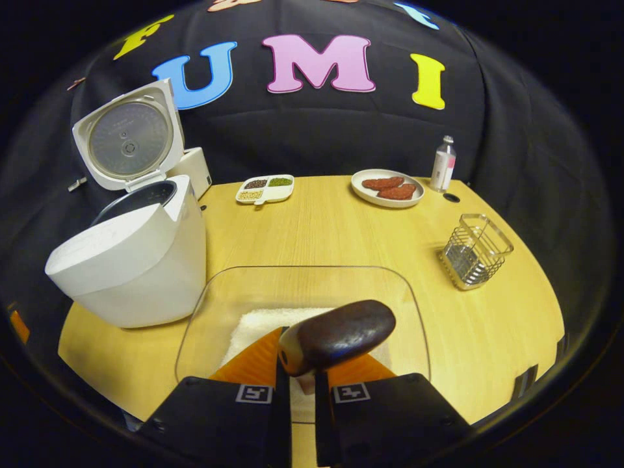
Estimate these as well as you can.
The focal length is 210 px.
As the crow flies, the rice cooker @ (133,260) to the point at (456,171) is 113.9 cm.
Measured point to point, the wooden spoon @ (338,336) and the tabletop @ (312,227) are 36.9 cm apart.
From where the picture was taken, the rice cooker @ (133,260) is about 14.6 cm away.
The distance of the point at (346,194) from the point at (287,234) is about 22.9 cm.
